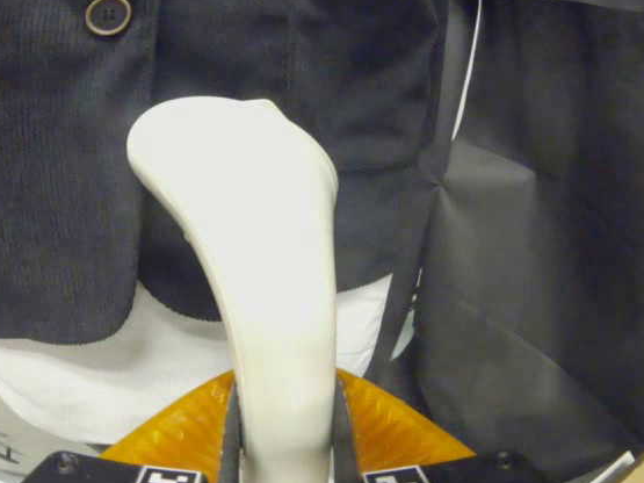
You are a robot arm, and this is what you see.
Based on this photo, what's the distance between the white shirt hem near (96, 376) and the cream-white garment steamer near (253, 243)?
18.7 cm
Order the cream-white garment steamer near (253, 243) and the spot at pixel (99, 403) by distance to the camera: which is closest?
the cream-white garment steamer near (253, 243)
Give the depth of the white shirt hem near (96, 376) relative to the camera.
20.5 cm
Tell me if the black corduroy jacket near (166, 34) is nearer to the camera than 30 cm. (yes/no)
yes
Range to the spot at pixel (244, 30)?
15.4 cm
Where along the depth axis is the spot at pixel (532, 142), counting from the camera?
61.8 cm
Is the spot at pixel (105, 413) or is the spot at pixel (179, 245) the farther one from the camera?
the spot at pixel (105, 413)
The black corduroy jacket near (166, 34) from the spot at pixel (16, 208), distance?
12.4 cm
